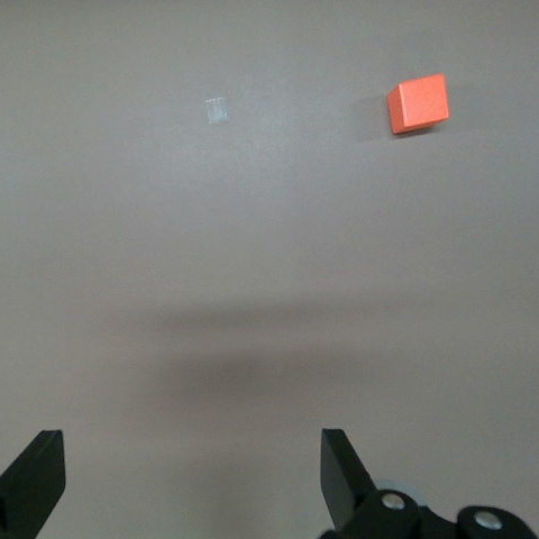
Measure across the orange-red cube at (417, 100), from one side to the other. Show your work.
Real size ≈ 5.3 cm
Opposite edges: (413, 80), (423, 127)
Size in pixels = √((423 - 413)² + (127 - 80)²) = 48 px
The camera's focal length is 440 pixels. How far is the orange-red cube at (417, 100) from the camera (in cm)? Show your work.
Depth = focal length · real size / size in pixels = 440 · 5.3 / 48 = 48.6 cm
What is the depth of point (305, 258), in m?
0.561
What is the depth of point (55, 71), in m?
0.554
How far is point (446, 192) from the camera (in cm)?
53.4
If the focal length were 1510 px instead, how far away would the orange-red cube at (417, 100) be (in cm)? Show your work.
Depth = focal length · real size / size in pixels = 1510 · 5.3 / 48 = 166.7 cm
